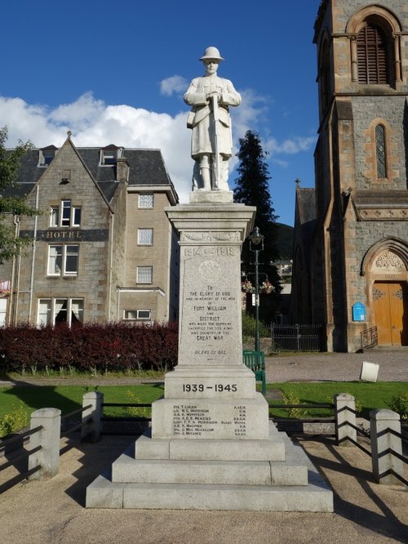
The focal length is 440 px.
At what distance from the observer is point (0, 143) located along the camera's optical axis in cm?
1864

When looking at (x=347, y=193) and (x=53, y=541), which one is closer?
(x=53, y=541)

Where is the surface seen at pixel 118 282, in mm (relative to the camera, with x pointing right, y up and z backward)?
(-5916, -708, -30719)

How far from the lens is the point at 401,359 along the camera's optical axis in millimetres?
21656

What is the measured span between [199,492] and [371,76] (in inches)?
1225

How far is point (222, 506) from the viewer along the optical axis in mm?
5008

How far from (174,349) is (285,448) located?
1369 centimetres

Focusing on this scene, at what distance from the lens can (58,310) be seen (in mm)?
28547

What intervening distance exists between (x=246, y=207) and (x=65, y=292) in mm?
23682

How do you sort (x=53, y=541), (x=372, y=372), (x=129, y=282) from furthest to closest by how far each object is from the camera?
(x=129, y=282) → (x=372, y=372) → (x=53, y=541)

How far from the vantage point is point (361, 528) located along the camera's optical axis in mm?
4613

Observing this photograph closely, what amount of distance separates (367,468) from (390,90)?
28.5 meters

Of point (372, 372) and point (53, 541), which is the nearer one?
point (53, 541)

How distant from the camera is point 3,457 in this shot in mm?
7406

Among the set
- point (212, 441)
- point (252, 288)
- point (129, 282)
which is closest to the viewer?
point (212, 441)

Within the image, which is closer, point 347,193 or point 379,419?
point 379,419

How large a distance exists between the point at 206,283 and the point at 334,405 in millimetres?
3739

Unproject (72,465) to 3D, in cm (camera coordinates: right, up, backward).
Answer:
(-205, -300, -689)

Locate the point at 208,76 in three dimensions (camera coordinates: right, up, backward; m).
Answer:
(0.08, 3.45, -7.81)

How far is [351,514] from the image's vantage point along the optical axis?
4.99 meters

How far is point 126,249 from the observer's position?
108 feet

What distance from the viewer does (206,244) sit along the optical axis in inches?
273

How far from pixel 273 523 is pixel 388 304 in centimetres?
2445
